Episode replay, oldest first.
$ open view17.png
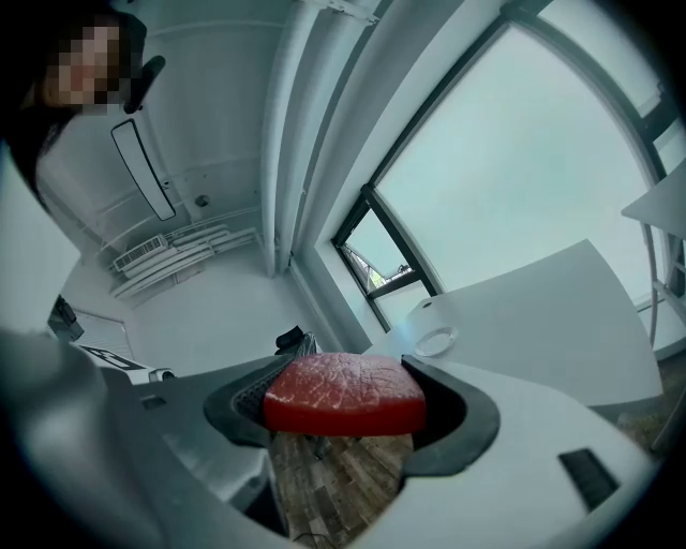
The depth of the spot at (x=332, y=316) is eight feet.
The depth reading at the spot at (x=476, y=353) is one foot.
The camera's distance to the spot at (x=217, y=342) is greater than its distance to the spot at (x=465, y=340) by five feet.
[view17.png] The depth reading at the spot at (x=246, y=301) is eight feet.
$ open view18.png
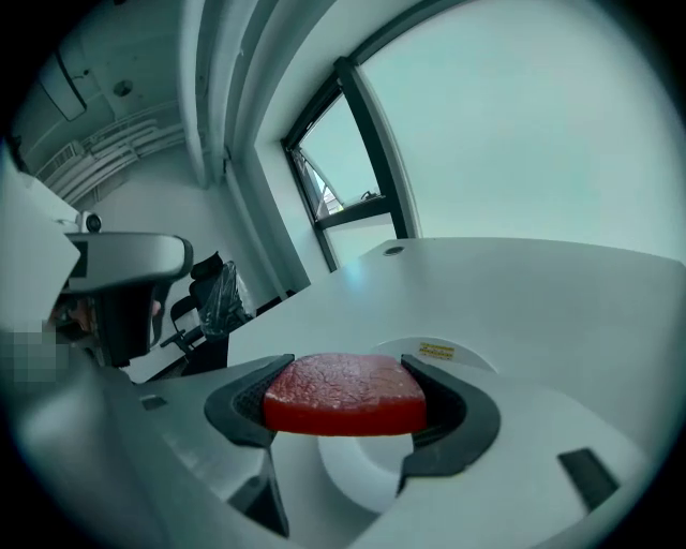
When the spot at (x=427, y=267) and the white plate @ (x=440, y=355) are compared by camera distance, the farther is the spot at (x=427, y=267).
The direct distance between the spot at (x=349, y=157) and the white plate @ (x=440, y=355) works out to four feet.
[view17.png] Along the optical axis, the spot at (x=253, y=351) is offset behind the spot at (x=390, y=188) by three feet.
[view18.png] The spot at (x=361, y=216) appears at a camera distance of three feet.
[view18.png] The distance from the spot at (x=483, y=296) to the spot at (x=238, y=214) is eight feet.
